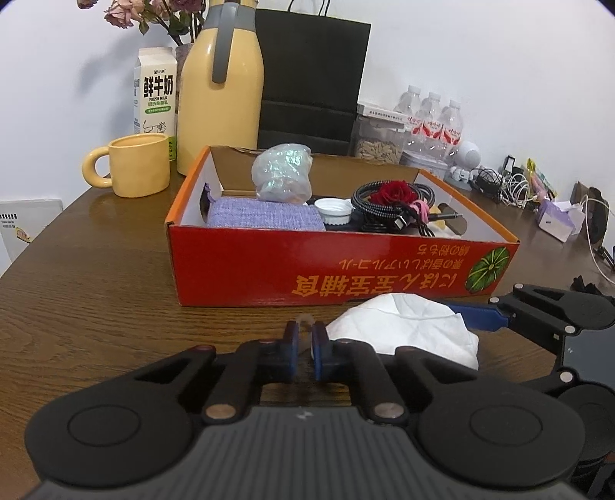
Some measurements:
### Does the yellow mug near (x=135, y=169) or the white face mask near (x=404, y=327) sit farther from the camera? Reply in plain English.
When the yellow mug near (x=135, y=169) and the white face mask near (x=404, y=327) are compared by camera distance, the farther is the yellow mug.

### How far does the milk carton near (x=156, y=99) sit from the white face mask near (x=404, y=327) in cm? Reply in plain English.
Measured point to point, the white face mask near (x=404, y=327) and the milk carton near (x=156, y=99) are 53.2 centimetres apart.

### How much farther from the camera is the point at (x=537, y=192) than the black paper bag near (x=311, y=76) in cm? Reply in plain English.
Along the optical axis, the point at (x=537, y=192) is offset behind the black paper bag near (x=311, y=76) by 19.8 centimetres.

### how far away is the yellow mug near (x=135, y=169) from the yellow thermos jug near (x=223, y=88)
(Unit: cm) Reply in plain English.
The segment joining the yellow thermos jug near (x=223, y=88) and the yellow mug near (x=135, y=169) has a length of 17.1 centimetres.

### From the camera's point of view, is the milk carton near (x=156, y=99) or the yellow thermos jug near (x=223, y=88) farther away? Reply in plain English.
From the camera's viewpoint, the farther of the yellow thermos jug near (x=223, y=88) and the milk carton near (x=156, y=99) is the milk carton.

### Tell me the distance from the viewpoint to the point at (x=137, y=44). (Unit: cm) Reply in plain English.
The camera sees the point at (x=137, y=44) at a depth of 46.0 centimetres.

